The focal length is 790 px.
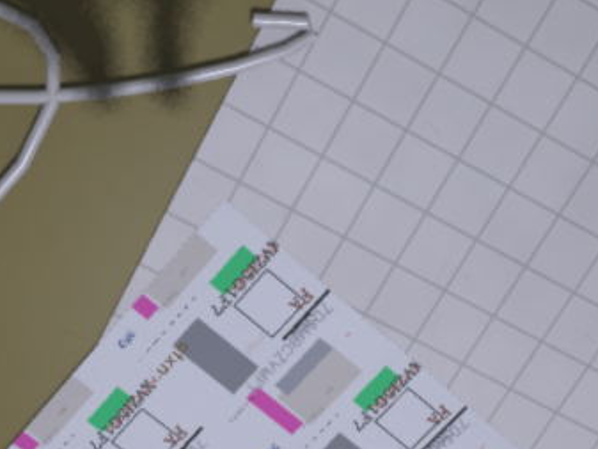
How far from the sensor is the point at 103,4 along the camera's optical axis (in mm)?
284

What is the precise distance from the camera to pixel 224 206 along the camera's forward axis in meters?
0.301

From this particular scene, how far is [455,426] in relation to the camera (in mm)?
331

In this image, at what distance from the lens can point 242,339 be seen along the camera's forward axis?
0.313 meters

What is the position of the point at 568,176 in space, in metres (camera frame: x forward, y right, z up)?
(0.315, 0.102, 0.018)

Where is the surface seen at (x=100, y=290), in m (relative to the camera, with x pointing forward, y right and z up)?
(0.304, -0.078, -0.026)

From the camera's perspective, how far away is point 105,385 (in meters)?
0.310

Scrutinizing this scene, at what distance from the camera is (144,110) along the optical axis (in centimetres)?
29.3

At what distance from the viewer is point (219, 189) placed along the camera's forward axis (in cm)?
30.0

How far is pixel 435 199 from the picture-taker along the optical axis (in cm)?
31.1

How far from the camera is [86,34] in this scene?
0.936ft
